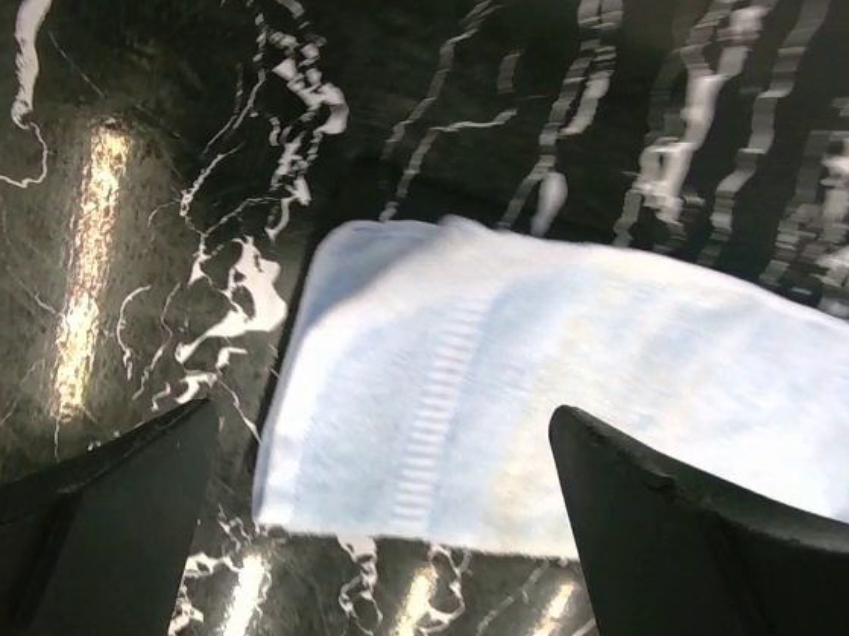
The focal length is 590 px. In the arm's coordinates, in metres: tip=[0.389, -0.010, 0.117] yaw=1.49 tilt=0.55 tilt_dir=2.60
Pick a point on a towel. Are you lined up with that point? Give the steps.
Towel: pixel (444, 337)
Going straight down, the gripper lands at: (320, 299)
Gap right in the picture: about 0.055 m
Gap up in the picture: about -0.022 m
Picture right, in the arm's axes = (cos(yaw), sin(yaw)) = (cos(1.49), sin(1.49)) = (0.081, 0.997)
Picture up, in the arm's axes = (-sin(yaw), cos(yaw)) = (-0.997, 0.081)
Move = gap right * picture right + gap up * picture up = 0.055 * (0.081, 0.997) + (-0.022) * (-0.997, 0.081) = (0.026, 0.053) m
New position = tip + move = (0.389, -0.010) + (0.026, 0.053) = (0.415, 0.043) m
Distance to move = sqrt(0.026^2 + 0.053^2) = 0.059 m
Lined up (within 0.02 m)? 0.059 >= 0.02, so no
